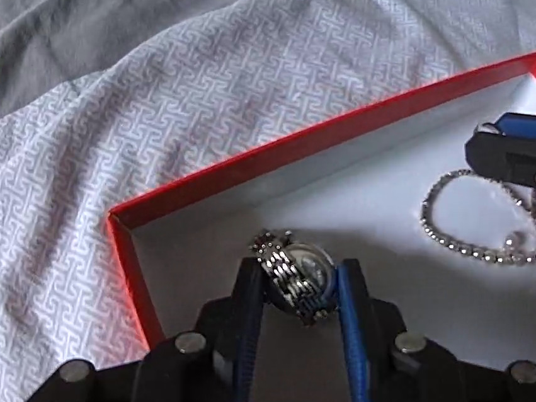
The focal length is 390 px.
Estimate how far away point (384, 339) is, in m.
0.080
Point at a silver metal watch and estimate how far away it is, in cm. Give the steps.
Location: (301, 271)
Endpoints: (271, 283), (332, 260)
Apparent size = sqrt((332 - 271)^2 + (283 - 260)^2) = 65 px
Actual size: about 2.2 cm
Distance from the camera = focal length * actual size / apparent size = 390 * 2.2 / 65 = 13.2 cm
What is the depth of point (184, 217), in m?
0.122
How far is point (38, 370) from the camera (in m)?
0.101
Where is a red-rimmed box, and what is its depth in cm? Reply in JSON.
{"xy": [193, 191], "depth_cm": 11.3}
